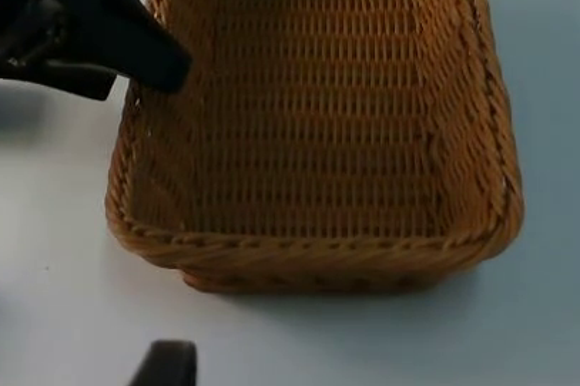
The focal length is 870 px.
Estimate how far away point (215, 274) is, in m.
0.43
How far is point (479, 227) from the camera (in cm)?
39.6
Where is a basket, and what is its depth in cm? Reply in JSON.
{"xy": [318, 89], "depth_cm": 54.5}
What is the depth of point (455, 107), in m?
0.48
